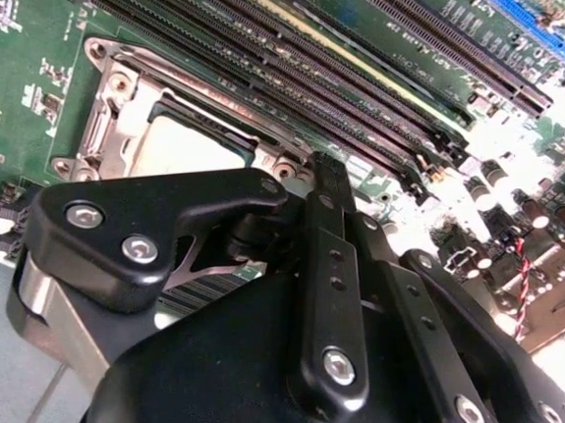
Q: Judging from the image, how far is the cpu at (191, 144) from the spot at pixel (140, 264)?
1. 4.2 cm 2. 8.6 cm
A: 2
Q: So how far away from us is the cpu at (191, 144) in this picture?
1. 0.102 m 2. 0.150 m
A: 2
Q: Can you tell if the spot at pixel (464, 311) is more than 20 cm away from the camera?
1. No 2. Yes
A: 1
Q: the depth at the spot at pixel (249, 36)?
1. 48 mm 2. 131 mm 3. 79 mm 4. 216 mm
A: 2
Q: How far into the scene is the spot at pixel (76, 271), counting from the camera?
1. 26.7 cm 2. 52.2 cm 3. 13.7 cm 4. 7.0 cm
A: 4
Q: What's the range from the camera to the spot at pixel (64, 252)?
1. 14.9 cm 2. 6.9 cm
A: 2
